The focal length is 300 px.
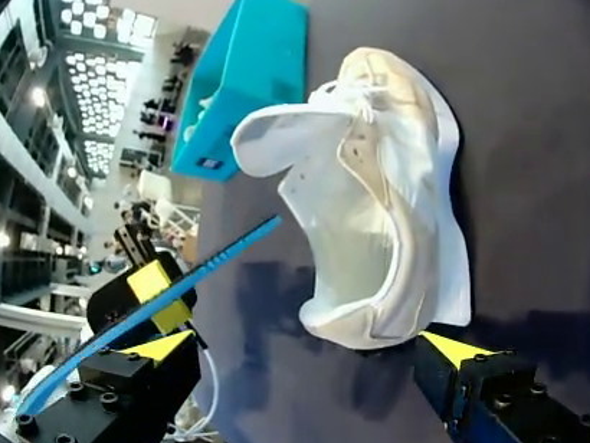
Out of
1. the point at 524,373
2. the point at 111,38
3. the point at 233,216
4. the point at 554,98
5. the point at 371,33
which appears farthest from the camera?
the point at 111,38

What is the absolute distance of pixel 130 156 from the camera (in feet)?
20.165

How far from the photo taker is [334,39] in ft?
1.376

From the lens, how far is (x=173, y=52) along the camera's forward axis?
224.29 inches

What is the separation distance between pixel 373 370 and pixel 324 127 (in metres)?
0.234

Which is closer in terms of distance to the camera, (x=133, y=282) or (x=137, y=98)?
(x=133, y=282)

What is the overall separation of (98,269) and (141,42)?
529.4cm

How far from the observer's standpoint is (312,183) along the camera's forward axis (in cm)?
22.7

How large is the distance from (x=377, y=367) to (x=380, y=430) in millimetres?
71

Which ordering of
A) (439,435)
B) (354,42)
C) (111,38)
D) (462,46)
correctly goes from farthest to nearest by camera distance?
(111,38) > (354,42) > (462,46) > (439,435)

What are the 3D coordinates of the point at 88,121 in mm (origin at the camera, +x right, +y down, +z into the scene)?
(-5139, -2486, 5953)

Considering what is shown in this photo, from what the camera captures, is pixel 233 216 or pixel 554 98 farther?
pixel 233 216

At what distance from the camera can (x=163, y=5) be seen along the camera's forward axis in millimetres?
4292

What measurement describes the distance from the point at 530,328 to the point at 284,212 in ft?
1.221

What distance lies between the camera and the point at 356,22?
1.231 feet

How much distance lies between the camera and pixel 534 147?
6.58 inches

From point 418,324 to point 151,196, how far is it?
115.05 inches

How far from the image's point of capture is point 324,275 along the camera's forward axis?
222 millimetres

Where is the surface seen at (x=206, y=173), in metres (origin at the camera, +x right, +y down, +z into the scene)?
(-0.209, -0.114, 0.689)

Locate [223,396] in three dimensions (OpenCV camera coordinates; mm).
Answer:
(-167, 398, 597)

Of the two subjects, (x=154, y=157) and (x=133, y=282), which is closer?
(x=133, y=282)

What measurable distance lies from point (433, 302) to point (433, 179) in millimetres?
89

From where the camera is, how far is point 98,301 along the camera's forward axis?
9.29 inches
